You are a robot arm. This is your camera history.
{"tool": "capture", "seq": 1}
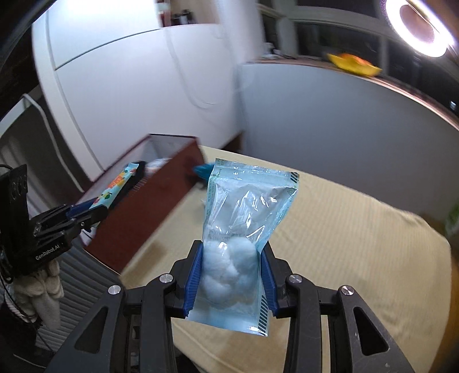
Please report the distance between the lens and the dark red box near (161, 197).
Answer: Around 12.7 in.
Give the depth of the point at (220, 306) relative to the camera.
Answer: Around 4.0 in.
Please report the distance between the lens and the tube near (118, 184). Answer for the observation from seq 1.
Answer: Around 8.1 in.
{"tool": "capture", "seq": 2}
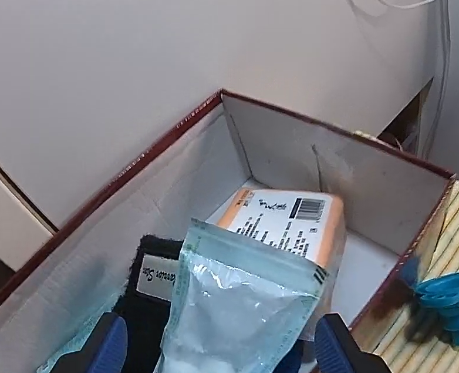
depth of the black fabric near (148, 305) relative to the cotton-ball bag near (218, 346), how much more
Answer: Around 1.3 in.
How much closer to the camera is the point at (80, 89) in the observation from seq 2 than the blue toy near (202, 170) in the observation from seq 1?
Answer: 6.0 in.
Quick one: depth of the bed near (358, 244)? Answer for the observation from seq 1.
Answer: Around 9.3 in.
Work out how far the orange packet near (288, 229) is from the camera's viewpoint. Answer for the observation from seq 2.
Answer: Around 8.9 in.
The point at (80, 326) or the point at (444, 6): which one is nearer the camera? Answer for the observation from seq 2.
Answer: The point at (80, 326).
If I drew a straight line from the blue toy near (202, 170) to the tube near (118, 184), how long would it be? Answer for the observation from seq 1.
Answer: Around 7.3 in.
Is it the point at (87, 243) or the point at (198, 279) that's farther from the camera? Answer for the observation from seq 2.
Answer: The point at (87, 243).
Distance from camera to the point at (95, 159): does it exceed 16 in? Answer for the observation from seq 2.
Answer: No.
